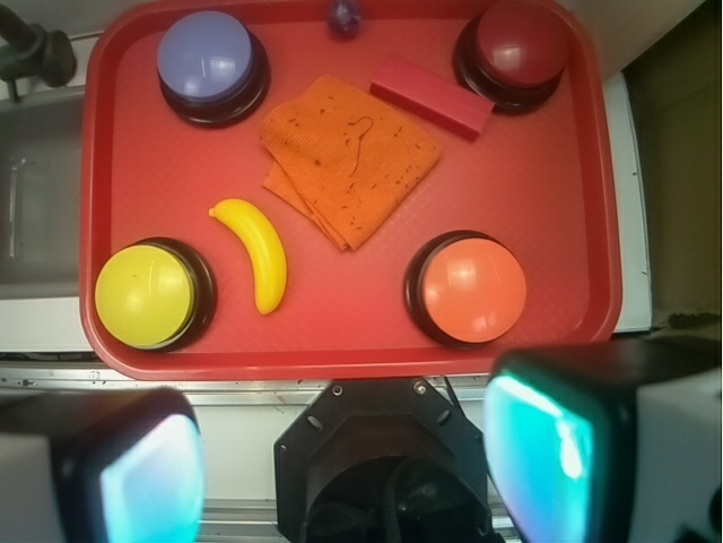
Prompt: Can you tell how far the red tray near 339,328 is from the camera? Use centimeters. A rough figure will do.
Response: It's about 28 centimeters away.

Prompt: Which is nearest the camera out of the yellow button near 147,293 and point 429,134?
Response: The yellow button near 147,293 sits closer.

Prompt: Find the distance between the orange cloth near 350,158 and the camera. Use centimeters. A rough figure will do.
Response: Roughly 27 centimeters.

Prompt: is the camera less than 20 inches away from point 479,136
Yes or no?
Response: yes

